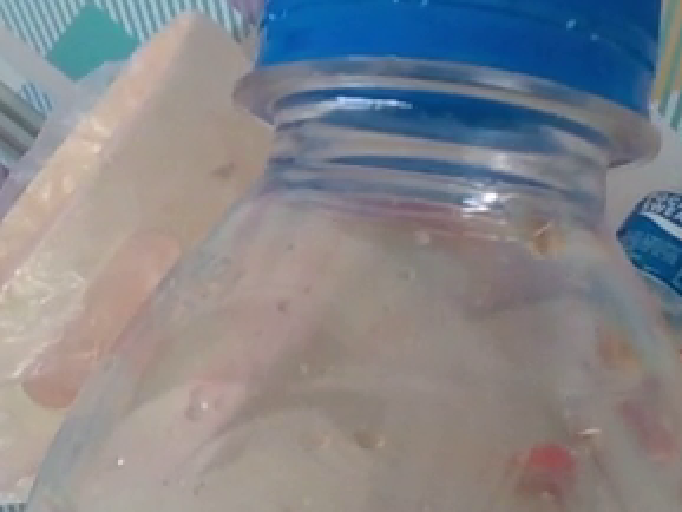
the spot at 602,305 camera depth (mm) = 89
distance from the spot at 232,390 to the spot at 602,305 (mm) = 36
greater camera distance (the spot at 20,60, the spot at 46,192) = spot at 20,60
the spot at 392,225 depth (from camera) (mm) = 88
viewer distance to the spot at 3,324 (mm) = 367
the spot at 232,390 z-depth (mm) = 78
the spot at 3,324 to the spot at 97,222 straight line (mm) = 55
